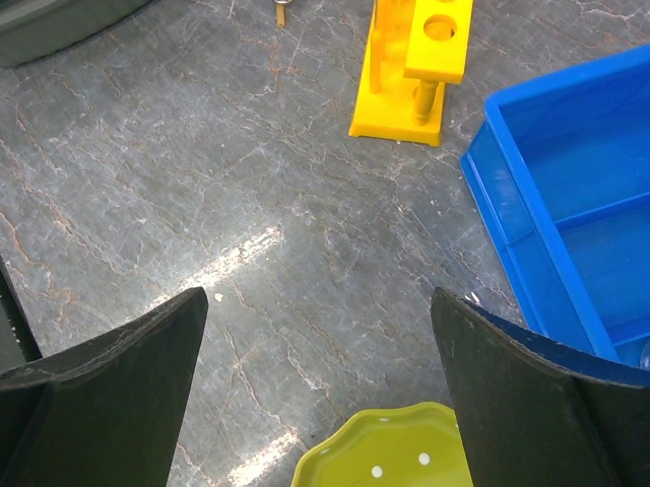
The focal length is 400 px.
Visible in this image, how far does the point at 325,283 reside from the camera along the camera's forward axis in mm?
322

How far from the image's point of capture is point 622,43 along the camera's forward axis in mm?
354

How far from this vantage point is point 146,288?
1.089ft

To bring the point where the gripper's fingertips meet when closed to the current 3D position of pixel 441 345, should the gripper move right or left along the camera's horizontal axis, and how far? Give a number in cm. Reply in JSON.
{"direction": "right", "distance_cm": 4.3}

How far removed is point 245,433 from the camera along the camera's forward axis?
0.300 m

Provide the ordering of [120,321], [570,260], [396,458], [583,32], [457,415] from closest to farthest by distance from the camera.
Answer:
[457,415] → [570,260] → [396,458] → [120,321] → [583,32]

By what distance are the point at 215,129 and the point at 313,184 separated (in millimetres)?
106

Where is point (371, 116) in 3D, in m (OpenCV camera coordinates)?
(0.041, -0.110, 0.339)

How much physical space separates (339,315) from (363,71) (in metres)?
0.222

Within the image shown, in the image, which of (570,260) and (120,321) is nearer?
(570,260)

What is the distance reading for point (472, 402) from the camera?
11.0cm

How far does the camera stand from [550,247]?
0.763 ft

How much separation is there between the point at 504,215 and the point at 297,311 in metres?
0.173

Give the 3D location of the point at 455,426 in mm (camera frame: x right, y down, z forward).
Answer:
(92, 127, 276)

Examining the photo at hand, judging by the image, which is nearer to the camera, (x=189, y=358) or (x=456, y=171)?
(x=189, y=358)

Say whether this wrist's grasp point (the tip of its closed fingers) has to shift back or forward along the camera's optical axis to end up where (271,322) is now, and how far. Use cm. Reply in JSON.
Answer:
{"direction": "forward", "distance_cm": 16.9}

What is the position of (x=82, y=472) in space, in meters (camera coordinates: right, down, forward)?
(-0.045, 0.043, 0.073)

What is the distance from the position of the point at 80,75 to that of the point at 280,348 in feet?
1.083

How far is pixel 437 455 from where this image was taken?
278 millimetres

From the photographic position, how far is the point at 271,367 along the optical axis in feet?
1.017

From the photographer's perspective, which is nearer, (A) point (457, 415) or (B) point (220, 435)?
(A) point (457, 415)

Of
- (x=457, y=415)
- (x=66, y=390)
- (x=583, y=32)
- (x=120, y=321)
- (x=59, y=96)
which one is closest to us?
(x=66, y=390)

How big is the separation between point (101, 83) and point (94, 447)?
402mm

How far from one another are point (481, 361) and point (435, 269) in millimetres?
221

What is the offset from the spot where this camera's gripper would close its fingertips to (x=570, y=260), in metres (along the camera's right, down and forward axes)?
(0.146, -0.012, 0.080)

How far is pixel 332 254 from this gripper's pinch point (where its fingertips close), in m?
0.179

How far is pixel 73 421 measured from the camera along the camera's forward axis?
0.229ft
